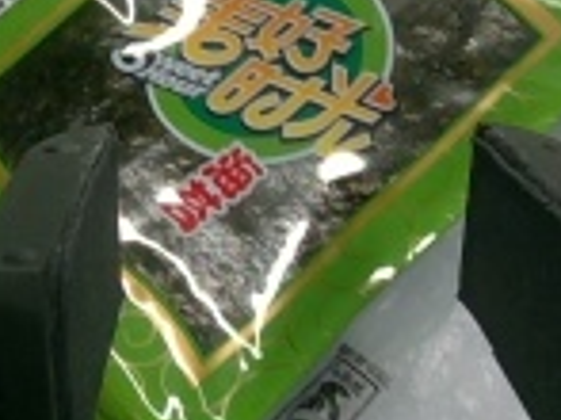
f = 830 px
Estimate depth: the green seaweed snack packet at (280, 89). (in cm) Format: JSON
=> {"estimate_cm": 16.3}
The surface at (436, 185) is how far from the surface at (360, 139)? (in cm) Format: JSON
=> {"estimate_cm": 1.7}
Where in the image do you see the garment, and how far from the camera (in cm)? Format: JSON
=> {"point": null, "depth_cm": null}
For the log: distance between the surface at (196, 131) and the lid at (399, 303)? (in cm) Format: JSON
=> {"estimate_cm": null}
